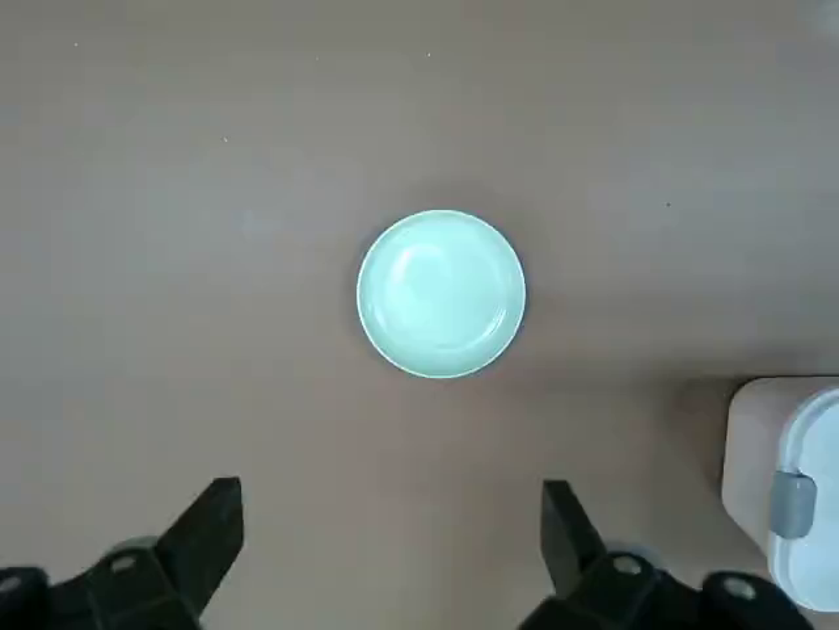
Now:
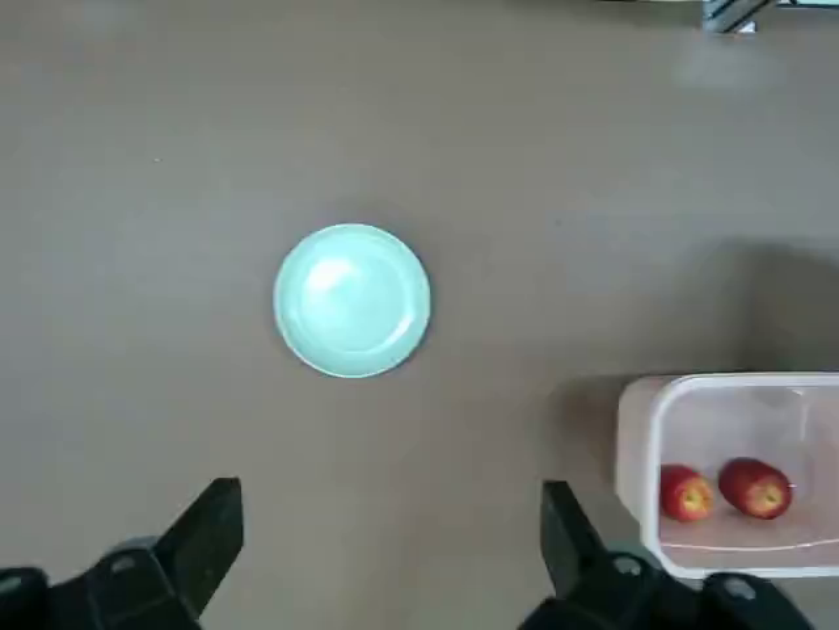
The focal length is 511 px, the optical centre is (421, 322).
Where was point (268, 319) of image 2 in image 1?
[347, 314]
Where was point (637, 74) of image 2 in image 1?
[776, 25]
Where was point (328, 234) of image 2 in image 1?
[413, 221]
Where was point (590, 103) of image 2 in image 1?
[715, 64]
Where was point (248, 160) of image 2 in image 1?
[325, 139]
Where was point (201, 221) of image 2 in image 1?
[274, 207]
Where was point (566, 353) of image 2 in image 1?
[675, 352]
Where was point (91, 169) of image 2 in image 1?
[157, 152]
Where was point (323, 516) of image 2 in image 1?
[405, 522]
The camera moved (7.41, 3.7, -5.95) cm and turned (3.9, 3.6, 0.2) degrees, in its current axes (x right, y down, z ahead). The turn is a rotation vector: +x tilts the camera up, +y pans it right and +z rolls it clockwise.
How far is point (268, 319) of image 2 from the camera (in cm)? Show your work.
In image 1: (347, 314)
Lens distortion: small
With the camera's turn undone = (347, 314) rotated by (-3.9, -3.6, -0.2) degrees = (314, 349)
Parallax in x = 314 - 268 = 46 px
Pixels from centre = 314 - 421 = -107 px
Depth = (focal length * move right - pixels from centre * move ahead) / parallax = (511 * 7.41 - (-107) * (-5.95)) / 46 = (3786.51 - 636.65) / 46 = 3149.86 / 46 = 68.5 cm
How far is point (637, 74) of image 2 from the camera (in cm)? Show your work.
In image 1: (776, 25)
Lens distortion: small
With the camera's turn undone = (776, 25) rotated by (-3.9, -3.6, -0.2) degrees = (718, 79)
Parallax in x = 718 - 637 = 81 px
Pixels from centre = 718 - 421 = 297 px
Depth = (focal length * move right - pixels from centre * move ahead) / parallax = (511 * 7.41 - 297 * (-5.95)) / 81 = (3786.51 - (-1767.15)) / 81 = 5553.66 / 81 = 68.6 cm
